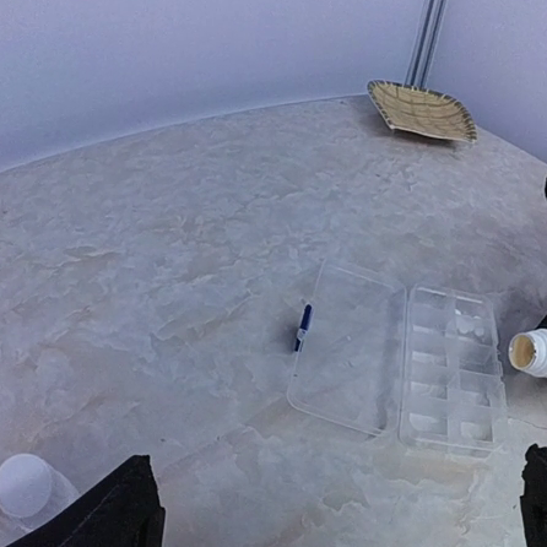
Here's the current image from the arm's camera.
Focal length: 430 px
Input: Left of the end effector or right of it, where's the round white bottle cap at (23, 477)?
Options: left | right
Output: left
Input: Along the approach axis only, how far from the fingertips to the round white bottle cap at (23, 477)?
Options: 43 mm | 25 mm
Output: 25 mm
